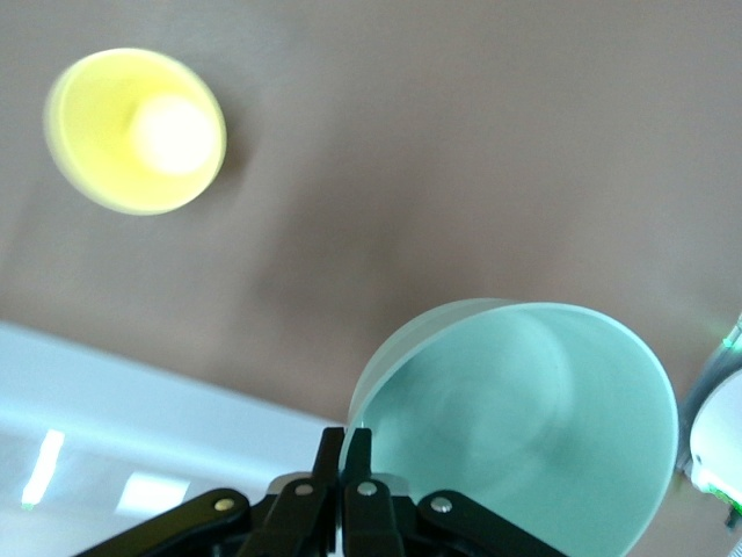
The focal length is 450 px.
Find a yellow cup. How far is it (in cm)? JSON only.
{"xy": [135, 130], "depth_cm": 28.7}
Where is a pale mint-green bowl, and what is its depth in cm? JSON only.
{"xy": [531, 409], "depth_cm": 20.2}
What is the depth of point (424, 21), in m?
0.314
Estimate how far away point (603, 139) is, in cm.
37.6
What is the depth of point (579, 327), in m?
0.166
